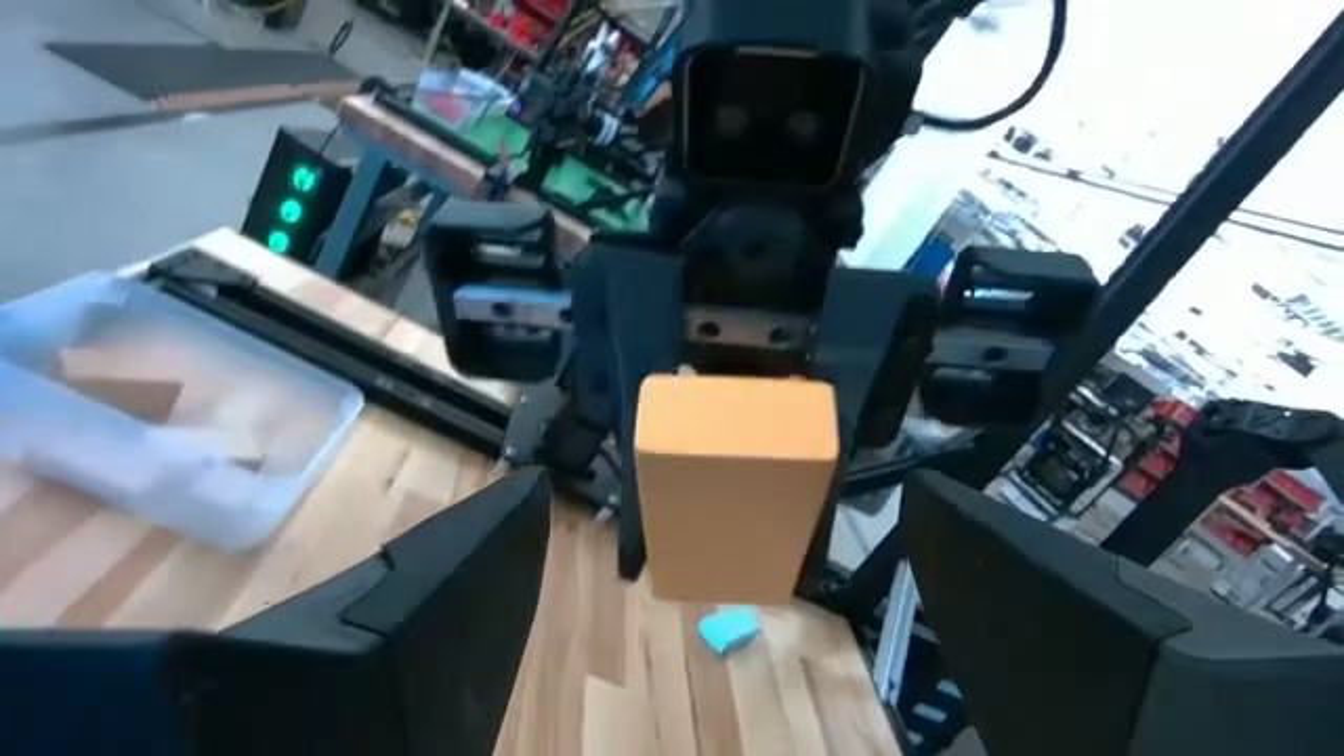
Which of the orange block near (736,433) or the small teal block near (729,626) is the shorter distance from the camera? orange block
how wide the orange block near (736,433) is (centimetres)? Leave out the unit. 3.2
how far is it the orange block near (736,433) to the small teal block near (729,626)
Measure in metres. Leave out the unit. 0.526
